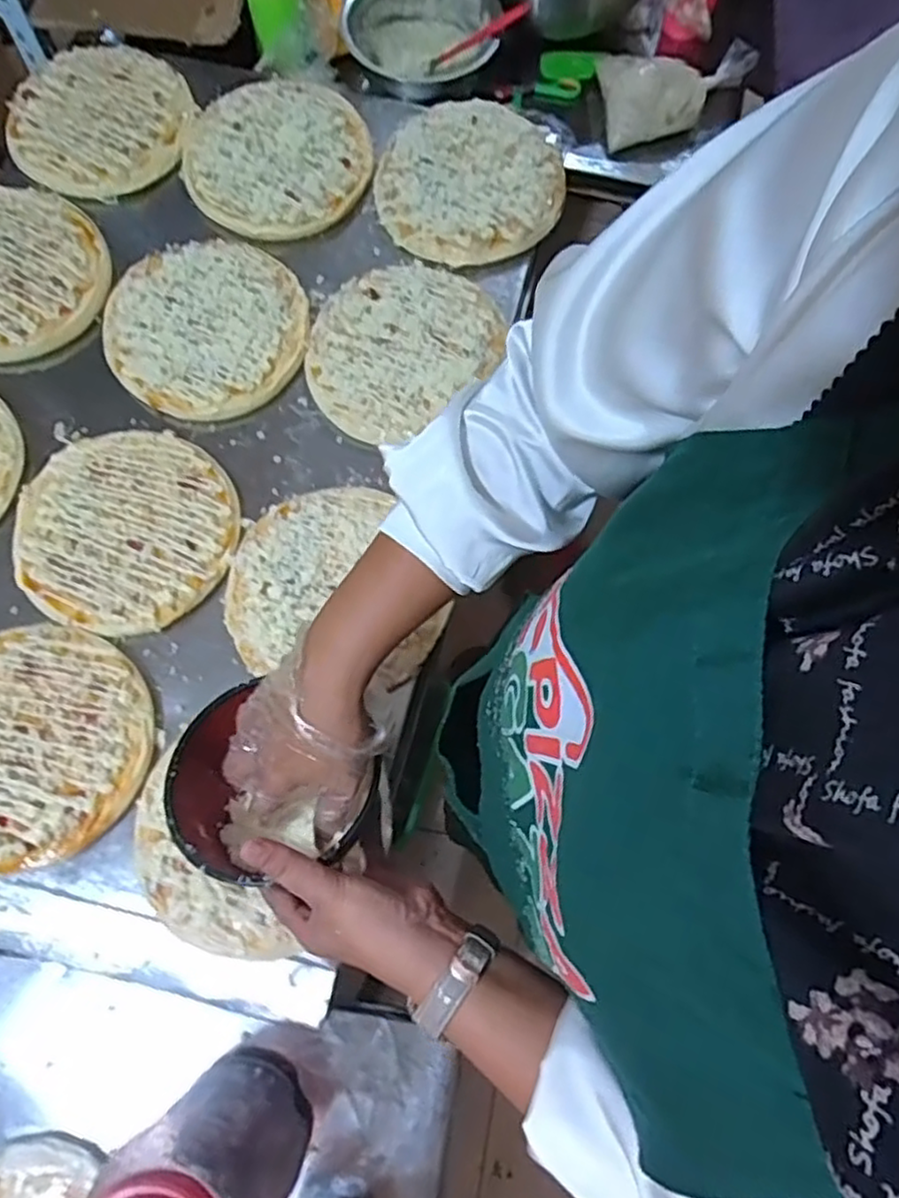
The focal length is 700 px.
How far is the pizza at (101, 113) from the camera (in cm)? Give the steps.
Opposite edges: (7, 106), (197, 106)
Actual size ≈ 21.5 cm
Size in pixels = 197 − 7 = 190 px
Depth = focal length × actual size / size in pixels = 700 × 21.5 / 190 = 79.2 cm
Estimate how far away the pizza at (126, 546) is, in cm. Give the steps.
Opposite edges: (13, 532), (240, 532)
Actual size ≈ 21.2 cm
Size in pixels = 240 − 13 = 227 px
Depth = focal length × actual size / size in pixels = 700 × 21.2 / 227 = 65.4 cm
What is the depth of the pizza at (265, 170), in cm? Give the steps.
Opposite edges: (181, 160), (374, 160)
Actual size ≈ 21.6 cm
Size in pixels = 374 − 181 = 193 px
Depth = focal length × actual size / size in pixels = 700 × 21.6 / 193 = 78.3 cm
